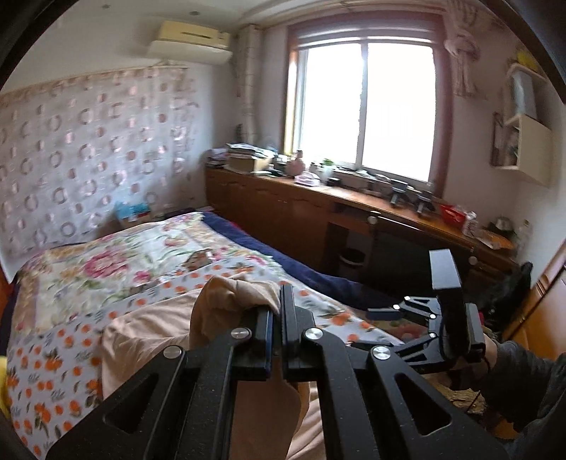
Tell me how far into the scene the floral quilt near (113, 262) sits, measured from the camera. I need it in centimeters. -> 84.9
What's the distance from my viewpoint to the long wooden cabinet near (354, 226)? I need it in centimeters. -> 124.3
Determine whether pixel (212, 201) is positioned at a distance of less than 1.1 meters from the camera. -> No
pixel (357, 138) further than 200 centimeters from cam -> No
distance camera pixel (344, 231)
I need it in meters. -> 1.447
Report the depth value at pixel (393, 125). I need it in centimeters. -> 124.5
